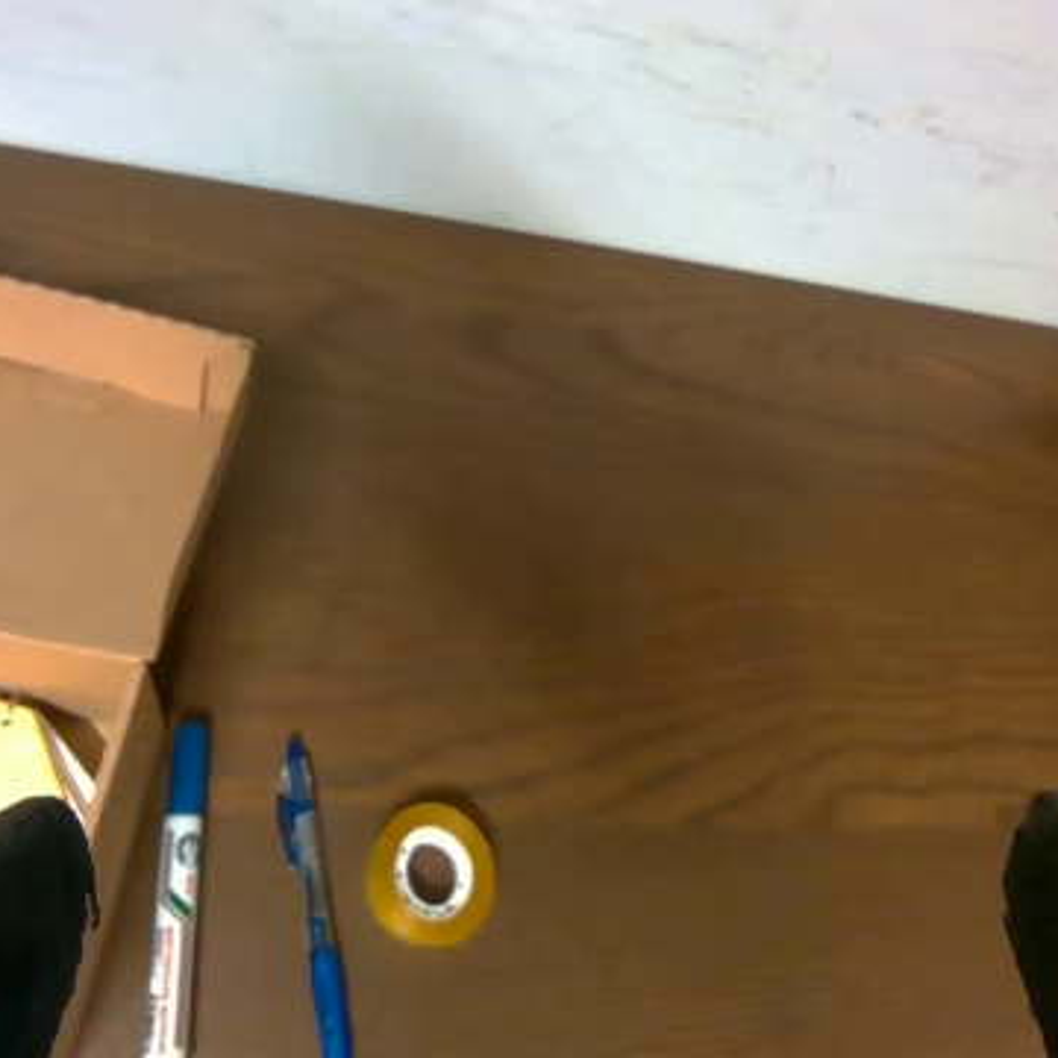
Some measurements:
Prompt: In this picture, how far from the camera is the tape roll near (x=427, y=909)?
a) 15.7 inches
b) 7.5 inches
Response: a)

Prompt: Tell me the width of the tape roll near (x=427, y=909) in the real world.
a) 0.4 inches
b) 1.2 inches
c) 0.6 inches
d) 2.1 inches
Response: d)

Prompt: What's the z-distance of the blue pen near (x=298, y=821) from the camera?
a) 23.9 inches
b) 16.1 inches
c) 35.4 inches
Response: b)

